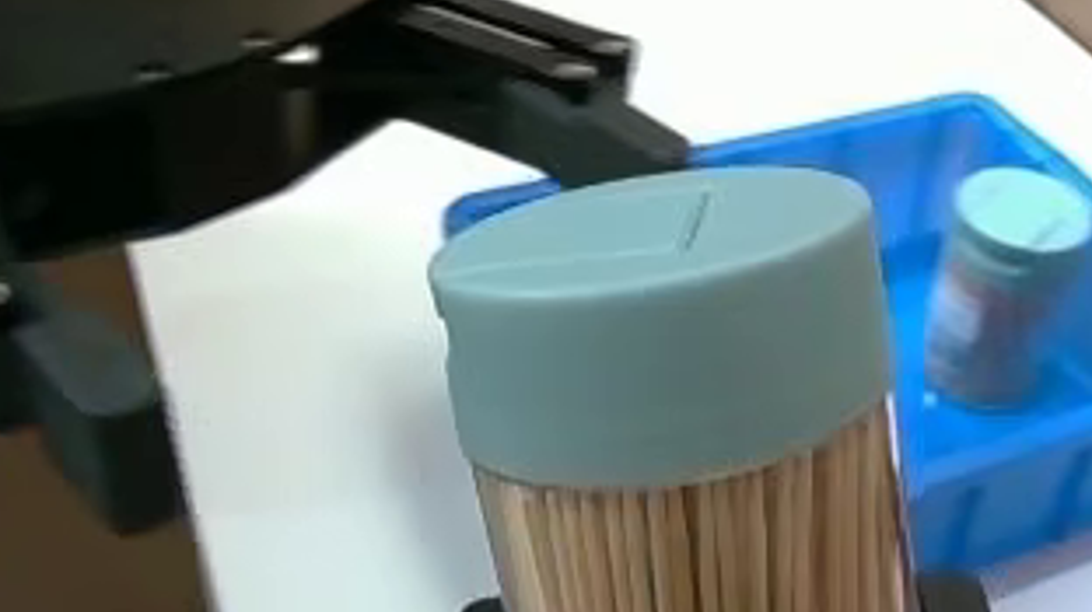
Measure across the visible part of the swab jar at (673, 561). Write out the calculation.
Physical size ≈ 4.1 cm
Edges: (502, 586), (900, 529)
Size in pixels = sqrt((900 - 502)^2 + (586 - 529)^2) = 402 px
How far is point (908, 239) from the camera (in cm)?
59.3
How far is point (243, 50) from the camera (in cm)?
19.1
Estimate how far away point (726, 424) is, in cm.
12.5
